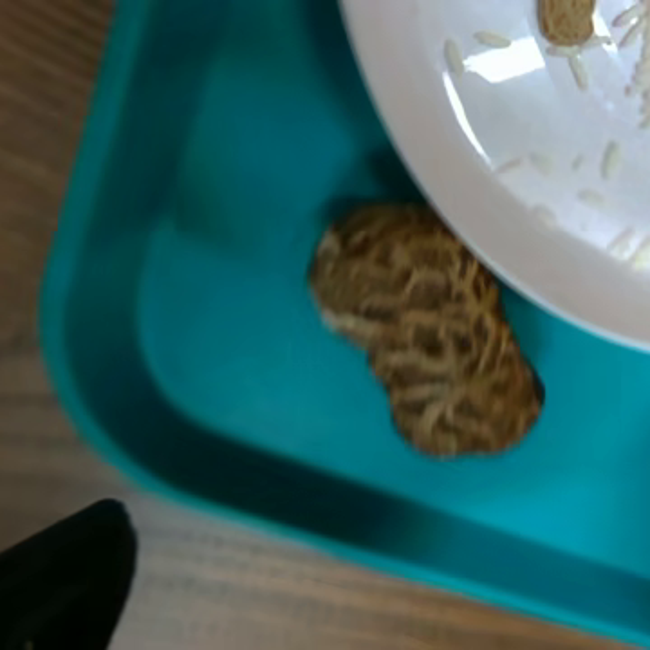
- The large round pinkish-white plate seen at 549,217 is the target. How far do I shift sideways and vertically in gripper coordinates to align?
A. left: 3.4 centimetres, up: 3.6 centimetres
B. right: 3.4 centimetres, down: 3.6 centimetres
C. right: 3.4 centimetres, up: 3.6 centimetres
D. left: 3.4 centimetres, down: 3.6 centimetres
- C. right: 3.4 centimetres, up: 3.6 centimetres
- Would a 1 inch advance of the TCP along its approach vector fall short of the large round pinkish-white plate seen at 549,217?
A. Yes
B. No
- A. Yes
